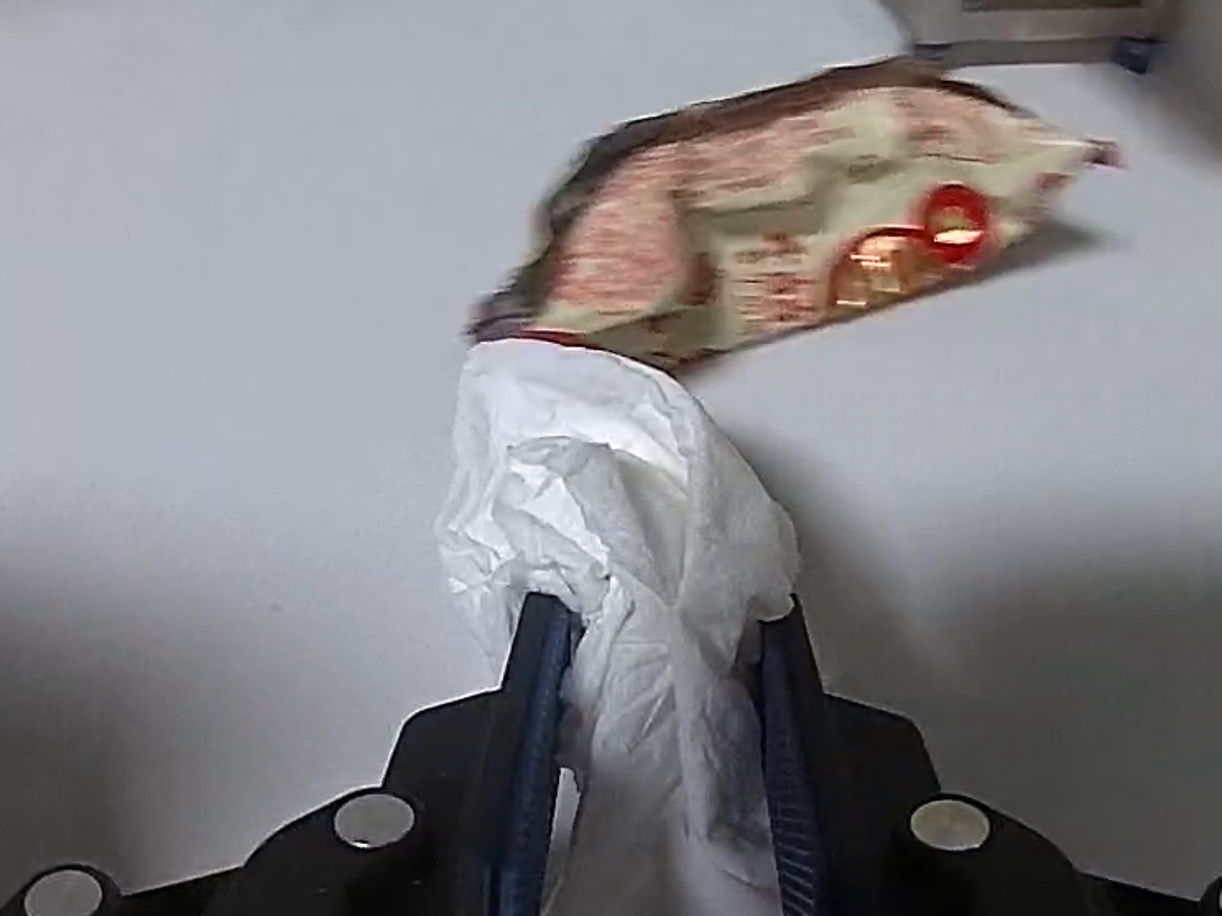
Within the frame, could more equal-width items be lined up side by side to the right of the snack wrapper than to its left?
no

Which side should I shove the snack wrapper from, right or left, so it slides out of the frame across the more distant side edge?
right

